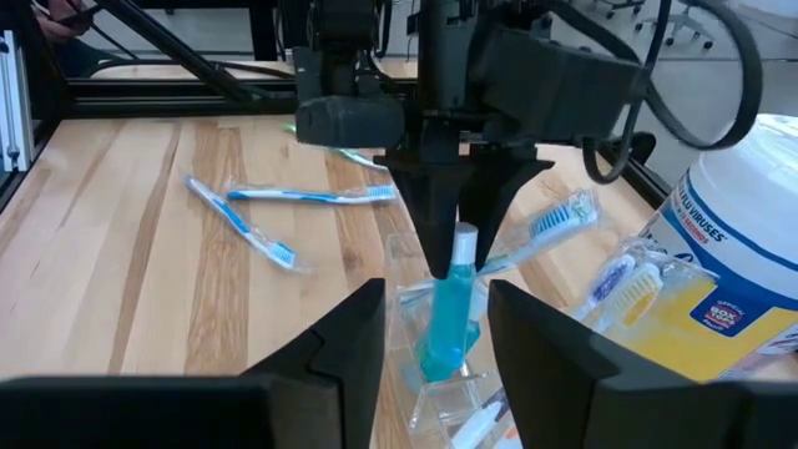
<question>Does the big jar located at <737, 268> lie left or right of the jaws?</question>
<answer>right</answer>
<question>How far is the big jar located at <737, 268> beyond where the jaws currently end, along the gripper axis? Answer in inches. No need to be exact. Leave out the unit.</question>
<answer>4</answer>
